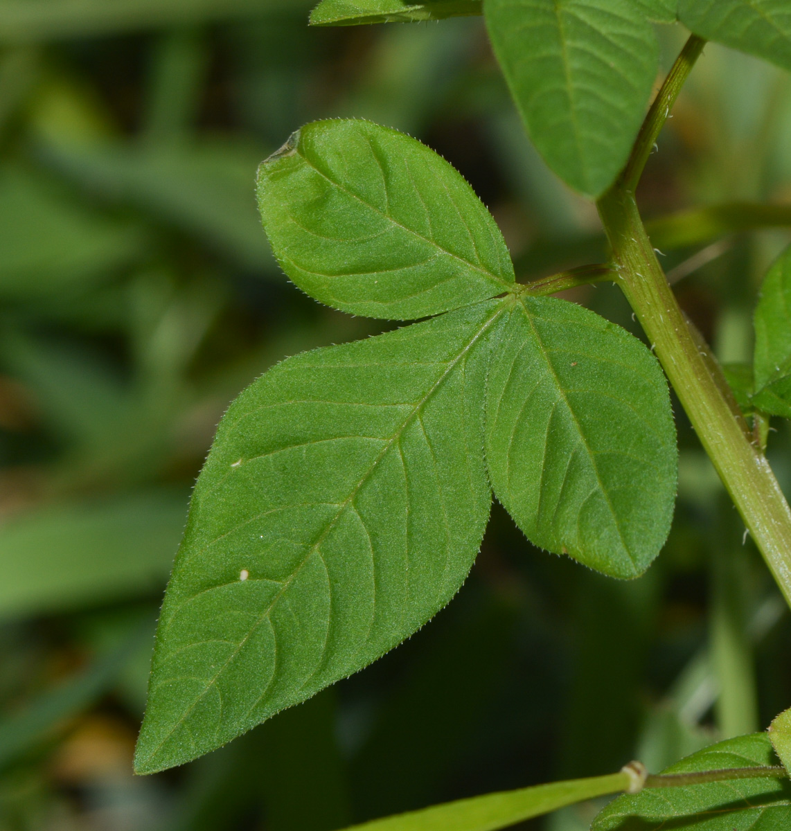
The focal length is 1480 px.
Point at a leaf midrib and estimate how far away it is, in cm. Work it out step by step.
Pixel: (325, 532)
Endpoints: (149, 759), (502, 303)
Apparent size = √((502 - 149)² + (759 - 303)²) = 577 px
Actual size ≈ 3.9 cm
Depth = focal length × actual size / apparent size = 1480 × 3.9 / 577 = 10.0 cm
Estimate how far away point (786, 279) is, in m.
0.110
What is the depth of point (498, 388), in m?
0.100
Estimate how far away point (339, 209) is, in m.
0.102
